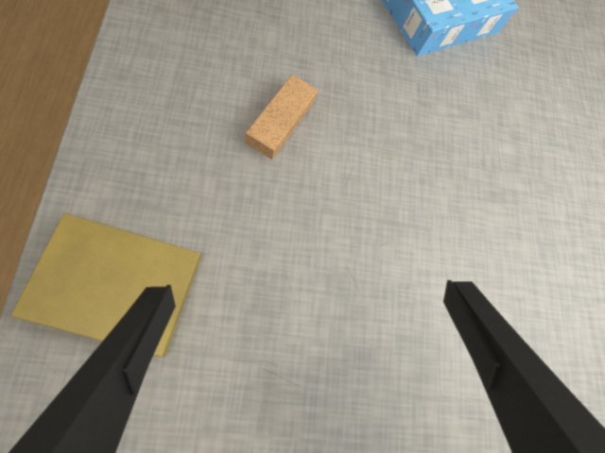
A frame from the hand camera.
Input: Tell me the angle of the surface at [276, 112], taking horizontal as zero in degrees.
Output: 0°
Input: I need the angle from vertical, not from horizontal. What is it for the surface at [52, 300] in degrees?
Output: 90°
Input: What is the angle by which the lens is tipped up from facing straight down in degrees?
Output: 20°
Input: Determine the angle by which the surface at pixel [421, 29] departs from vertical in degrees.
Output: 0°
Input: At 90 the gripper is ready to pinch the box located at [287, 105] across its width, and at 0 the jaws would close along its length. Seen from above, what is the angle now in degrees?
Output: 58°
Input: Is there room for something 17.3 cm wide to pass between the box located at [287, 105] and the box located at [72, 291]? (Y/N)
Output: N
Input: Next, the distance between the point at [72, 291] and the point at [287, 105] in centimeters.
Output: 22.6 cm
